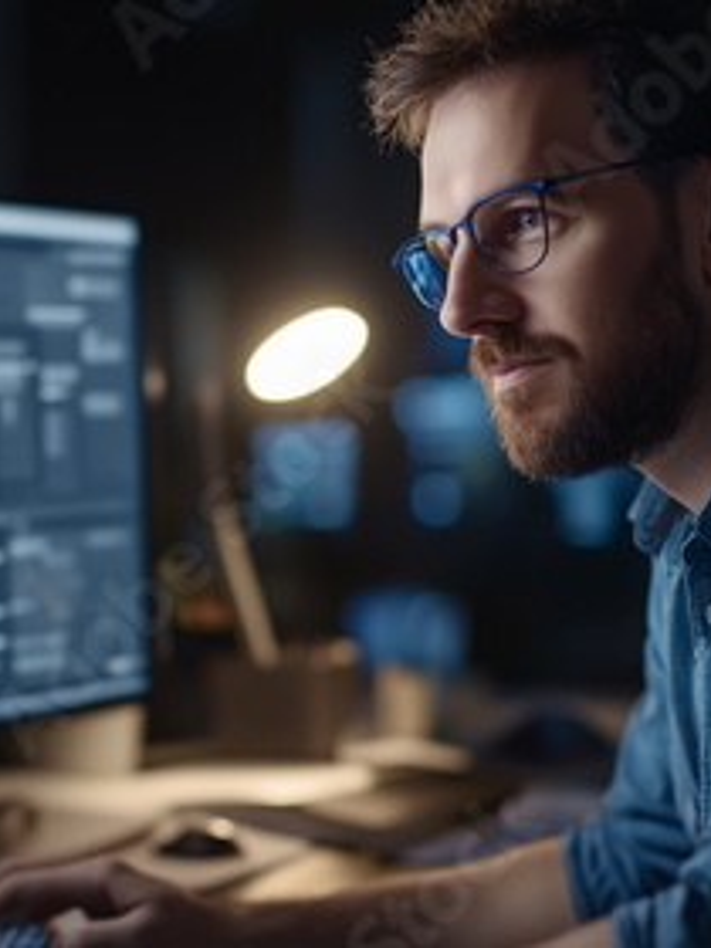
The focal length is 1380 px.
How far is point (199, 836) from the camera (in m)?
1.269
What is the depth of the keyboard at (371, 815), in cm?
134.9
